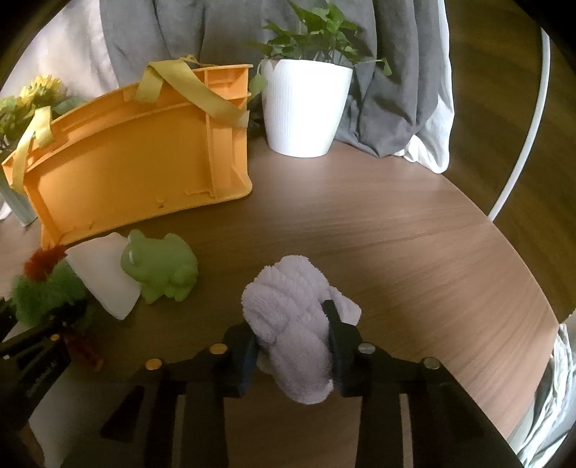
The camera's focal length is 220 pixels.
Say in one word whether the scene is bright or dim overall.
Dim
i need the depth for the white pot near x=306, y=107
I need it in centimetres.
25.6 cm
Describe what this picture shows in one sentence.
A dark robotic gripper is at a crumpled pale pink item on a brown wooden table, with an orange basket, a green figurine and a potted plant nearby.
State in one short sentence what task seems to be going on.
The gripper seems to be grasping a crumpled pale pink item on the table.
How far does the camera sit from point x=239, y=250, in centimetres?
18.4 cm
